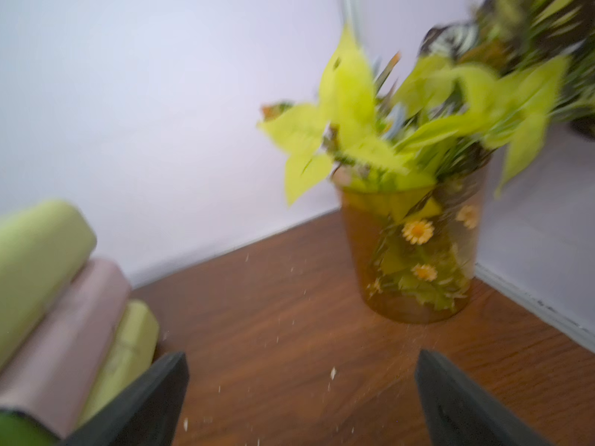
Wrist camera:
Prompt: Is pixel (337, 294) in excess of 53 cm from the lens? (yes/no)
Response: No.

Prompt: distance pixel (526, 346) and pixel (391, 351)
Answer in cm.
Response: 12.7 cm.

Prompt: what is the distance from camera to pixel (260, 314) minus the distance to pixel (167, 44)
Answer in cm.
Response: -6.9 cm.

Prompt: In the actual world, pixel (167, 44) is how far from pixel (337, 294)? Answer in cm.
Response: 50.8 cm.

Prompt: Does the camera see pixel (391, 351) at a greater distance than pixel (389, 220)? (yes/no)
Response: Yes.

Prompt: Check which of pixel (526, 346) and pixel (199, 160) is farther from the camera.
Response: Pixel (199, 160).

